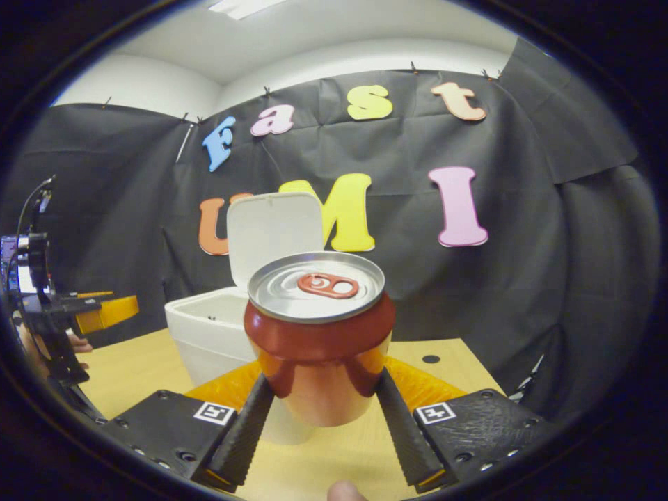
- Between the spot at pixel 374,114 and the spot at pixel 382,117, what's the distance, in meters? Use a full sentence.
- A straight line from the spot at pixel 374,114 to the spot at pixel 382,117 would be 0.04 m long.
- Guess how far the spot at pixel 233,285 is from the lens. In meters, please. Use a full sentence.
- The distance from the camera to the spot at pixel 233,285 is 0.84 m.
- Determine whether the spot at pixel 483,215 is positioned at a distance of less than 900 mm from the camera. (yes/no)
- yes
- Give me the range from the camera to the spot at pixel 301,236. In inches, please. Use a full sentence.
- The z-distance from the camera to the spot at pixel 301,236 is 14 in.
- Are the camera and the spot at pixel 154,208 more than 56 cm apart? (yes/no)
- yes
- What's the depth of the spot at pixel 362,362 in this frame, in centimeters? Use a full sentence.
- The spot at pixel 362,362 lies at roughly 8 cm from the camera.
